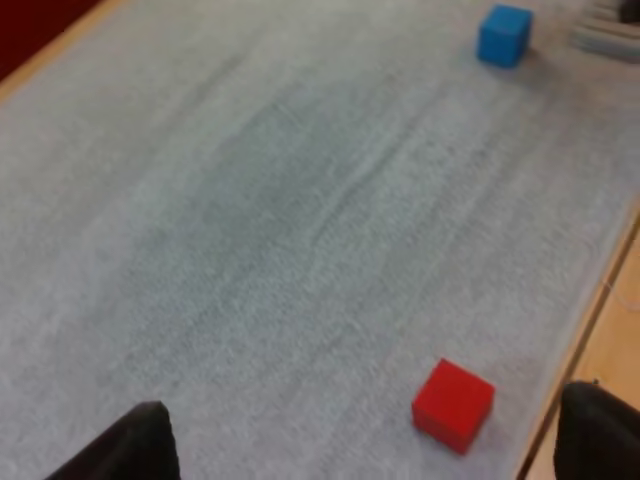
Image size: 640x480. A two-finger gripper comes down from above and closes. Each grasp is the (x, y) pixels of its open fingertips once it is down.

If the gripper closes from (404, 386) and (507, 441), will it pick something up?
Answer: Yes

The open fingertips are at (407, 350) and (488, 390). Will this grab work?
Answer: No

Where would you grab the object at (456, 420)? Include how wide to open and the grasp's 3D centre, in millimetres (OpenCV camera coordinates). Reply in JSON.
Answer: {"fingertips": [[413, 389], [496, 439]], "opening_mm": 62, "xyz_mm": [80, 108, 407]}

